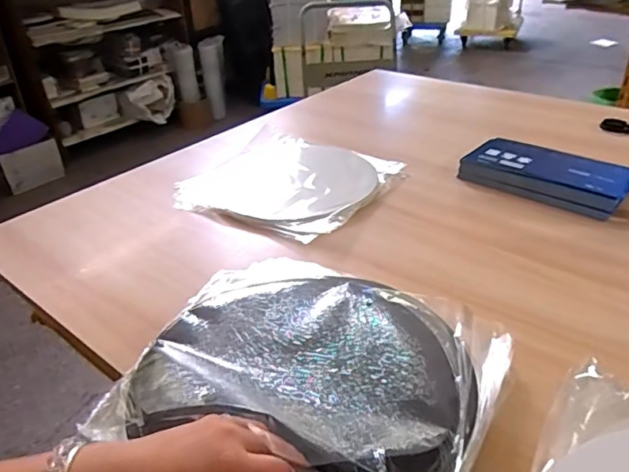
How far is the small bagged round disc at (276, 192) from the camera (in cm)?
96.4
